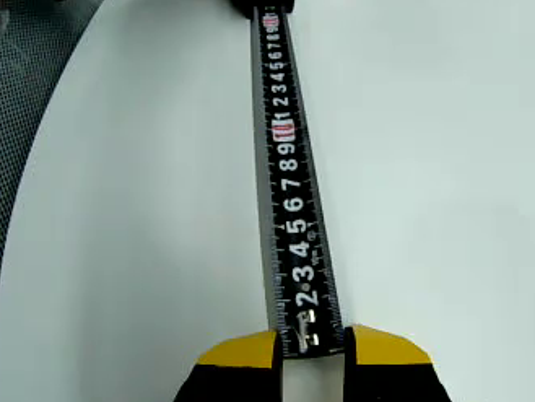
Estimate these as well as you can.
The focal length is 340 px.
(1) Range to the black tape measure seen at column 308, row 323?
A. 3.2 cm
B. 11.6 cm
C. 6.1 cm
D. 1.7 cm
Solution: B.
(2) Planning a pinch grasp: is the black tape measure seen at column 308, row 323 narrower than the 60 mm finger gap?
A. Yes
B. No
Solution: A.
